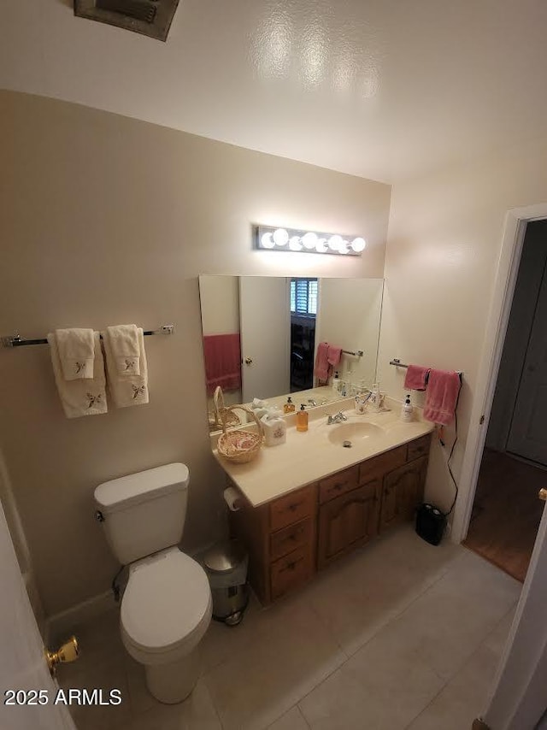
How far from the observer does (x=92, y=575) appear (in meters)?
1.59

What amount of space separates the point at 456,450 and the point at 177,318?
1.93 metres

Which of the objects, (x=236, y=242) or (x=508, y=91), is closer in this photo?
(x=508, y=91)

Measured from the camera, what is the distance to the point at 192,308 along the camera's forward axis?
60.2 inches

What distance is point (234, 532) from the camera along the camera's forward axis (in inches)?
72.2

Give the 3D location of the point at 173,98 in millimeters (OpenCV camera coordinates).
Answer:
(-374, -999, 1119)

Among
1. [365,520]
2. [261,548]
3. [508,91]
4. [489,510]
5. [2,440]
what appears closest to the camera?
[508,91]

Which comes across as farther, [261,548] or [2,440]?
[261,548]

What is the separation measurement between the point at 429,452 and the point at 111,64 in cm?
255

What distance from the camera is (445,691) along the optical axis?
52.2 inches

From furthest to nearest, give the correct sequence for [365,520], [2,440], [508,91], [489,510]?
[489,510] > [365,520] > [2,440] > [508,91]

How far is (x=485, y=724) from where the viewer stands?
1050 mm

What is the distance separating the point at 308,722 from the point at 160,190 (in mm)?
2373

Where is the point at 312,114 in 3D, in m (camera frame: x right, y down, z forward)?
(0.16, -1.02, 1.22)

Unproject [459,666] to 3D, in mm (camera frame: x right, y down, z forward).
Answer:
(881, 1428, 1414)

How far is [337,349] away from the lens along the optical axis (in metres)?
2.18

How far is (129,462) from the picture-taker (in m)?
1.53

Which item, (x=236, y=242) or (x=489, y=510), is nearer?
(x=236, y=242)

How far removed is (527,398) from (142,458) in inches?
135

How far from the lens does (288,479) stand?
58.8 inches

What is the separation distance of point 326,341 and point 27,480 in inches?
71.3

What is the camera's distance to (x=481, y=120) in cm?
127

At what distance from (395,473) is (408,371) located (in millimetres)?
687
